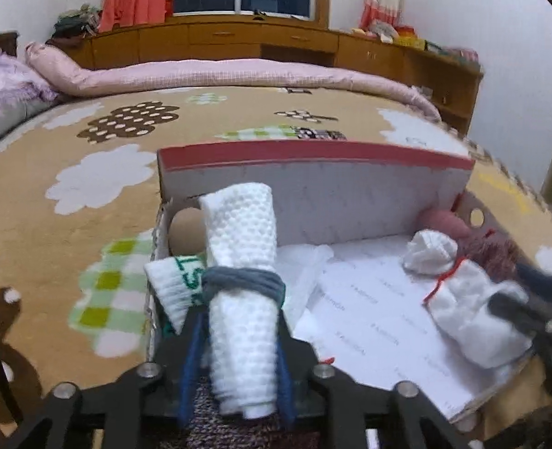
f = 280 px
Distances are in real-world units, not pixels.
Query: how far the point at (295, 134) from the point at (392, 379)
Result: 399 mm
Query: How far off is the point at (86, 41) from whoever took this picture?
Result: 1431 mm
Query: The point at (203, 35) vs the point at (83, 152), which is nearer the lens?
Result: the point at (83, 152)
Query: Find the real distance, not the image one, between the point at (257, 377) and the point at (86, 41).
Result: 2425 mm
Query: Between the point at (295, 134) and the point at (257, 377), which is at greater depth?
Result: the point at (295, 134)
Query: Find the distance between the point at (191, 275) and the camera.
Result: 117 mm
